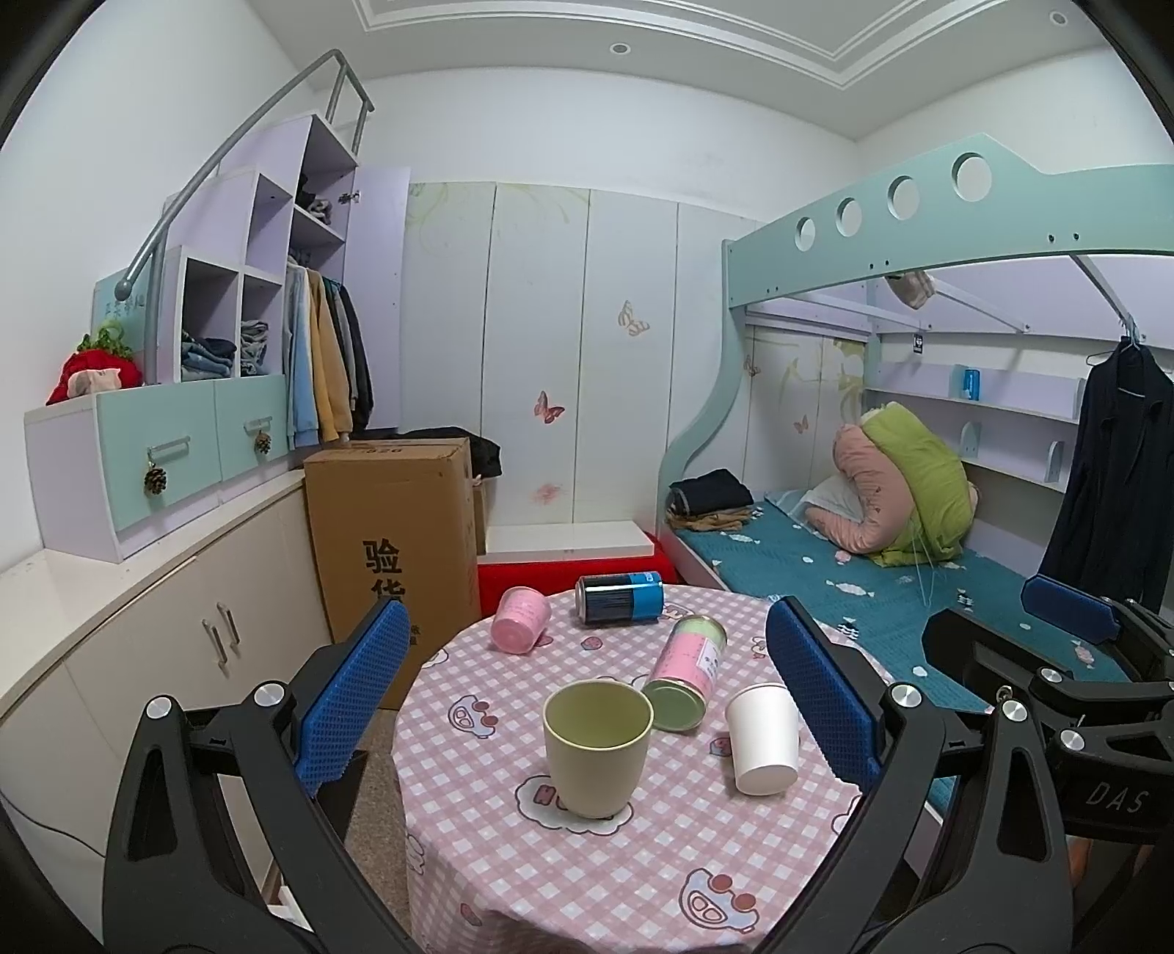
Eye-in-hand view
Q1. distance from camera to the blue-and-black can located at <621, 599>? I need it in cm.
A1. 57.3 cm

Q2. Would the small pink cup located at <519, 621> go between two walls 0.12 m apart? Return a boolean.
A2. true

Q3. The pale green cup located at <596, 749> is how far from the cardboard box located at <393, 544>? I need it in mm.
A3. 1004 mm

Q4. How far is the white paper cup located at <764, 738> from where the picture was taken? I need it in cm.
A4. 30.4 cm

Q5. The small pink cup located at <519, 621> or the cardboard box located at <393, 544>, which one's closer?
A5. the small pink cup

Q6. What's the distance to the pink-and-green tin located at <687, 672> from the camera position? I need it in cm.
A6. 38.7 cm

